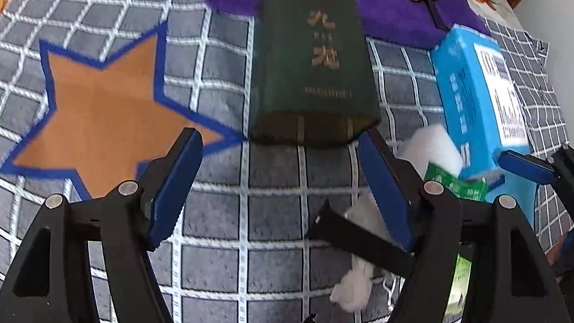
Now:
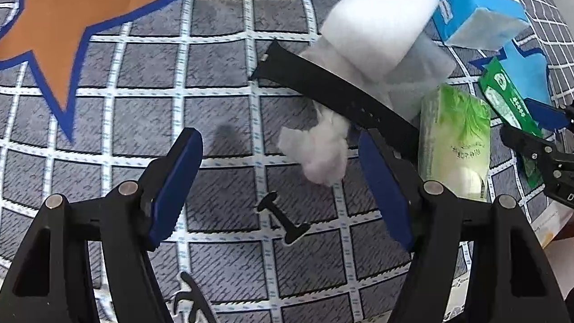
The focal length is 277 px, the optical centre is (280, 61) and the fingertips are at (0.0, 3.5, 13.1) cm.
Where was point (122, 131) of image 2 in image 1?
[191, 272]
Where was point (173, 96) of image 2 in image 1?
[238, 248]
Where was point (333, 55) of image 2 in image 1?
[373, 215]
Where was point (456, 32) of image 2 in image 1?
[469, 178]
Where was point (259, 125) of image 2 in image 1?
[308, 270]
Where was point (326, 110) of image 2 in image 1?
[360, 259]
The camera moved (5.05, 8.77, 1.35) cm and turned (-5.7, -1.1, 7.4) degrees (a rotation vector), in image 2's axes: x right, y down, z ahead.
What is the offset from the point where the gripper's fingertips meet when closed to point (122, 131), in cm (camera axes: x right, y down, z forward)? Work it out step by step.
Match in image 1: (191, 272)
Lens distortion: too large to triangulate
Estimated depth: about 13.2 cm
Right of the camera: about -8.8 cm
Down from the camera: about 3.9 cm
From the fingertips = (right, down, depth) - fingertips = (-8.8, 3.9, 13.2) - (0.0, 3.5, 13.1) = (-8.8, 0.4, 0.1) cm
Would the fingertips close on that exact spot? no
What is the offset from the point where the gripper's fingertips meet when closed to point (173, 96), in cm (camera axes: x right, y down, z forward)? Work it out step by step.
Match in image 1: (238, 248)
Lens distortion: too large to triangulate
Estimated depth: about 14.7 cm
Right of the camera: about -6.1 cm
Down from the camera: about 2.0 cm
From the fingertips = (right, down, depth) - fingertips = (-6.1, 2.0, 14.7) - (0.0, 3.5, 13.1) = (-6.1, -1.5, 1.6) cm
Would the fingertips close on that exact spot? no
